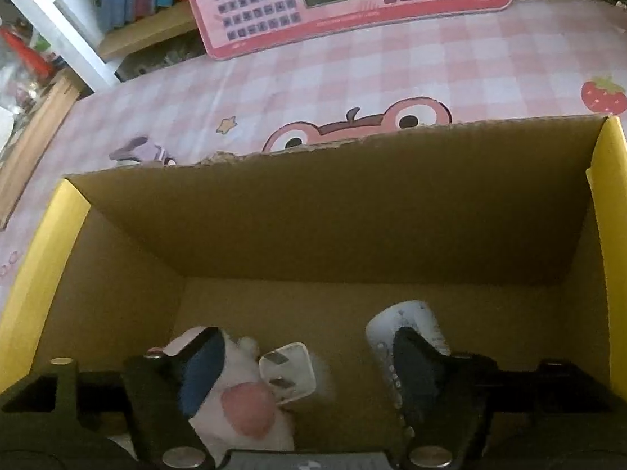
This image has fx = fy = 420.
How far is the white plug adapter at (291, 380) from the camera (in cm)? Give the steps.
Physical size ≈ 2.7 cm
Opposite edges: (280, 346), (298, 401)
Size in pixels = √((298 − 280)² + (401 − 346)²) = 58 px
Distance from the camera = focal length × physical size / size in pixels = 420 × 2.7 / 58 = 19.6 cm
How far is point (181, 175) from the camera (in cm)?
16.9
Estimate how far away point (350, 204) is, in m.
0.164
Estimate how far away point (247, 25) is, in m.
0.391
